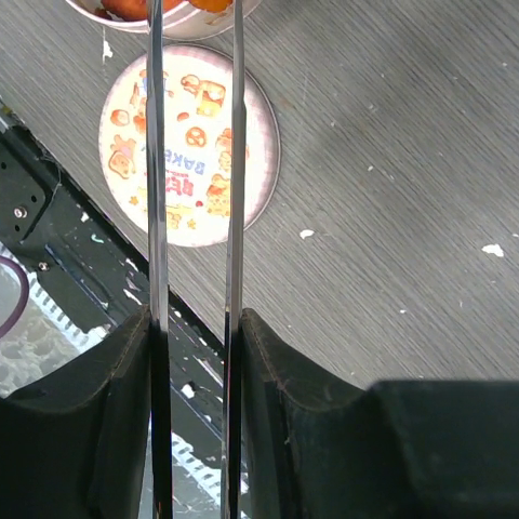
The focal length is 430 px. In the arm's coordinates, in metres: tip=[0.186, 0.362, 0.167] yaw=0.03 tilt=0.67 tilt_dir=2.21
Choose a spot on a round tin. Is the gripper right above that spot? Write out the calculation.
Round tin: at (198, 72)
Spot straight below the gripper: (296, 221)
Gap right in the picture ≈ -0.062 m
Gap up in the picture ≈ 0.091 m
Picture right, in the arm's axes = (cos(yaw), sin(yaw)) = (cos(0.03), sin(0.03)) = (1.000, 0.030)
Picture up, in the arm's axes = (-sin(yaw), cos(yaw)) = (-0.030, 1.000)
Move = gap right * picture right + gap up * picture up = -0.062 * (1.000, 0.030) + 0.091 * (-0.030, 1.000) = (-0.065, 0.089) m
Goal = tip + move = (0.186, 0.362) + (-0.065, 0.089) = (0.121, 0.451) m
Distance to move = sqrt((-0.065)^2 + 0.089^2) = 0.110 m
Lined up (within 0.02 m)? 0.110 >= 0.02, so no
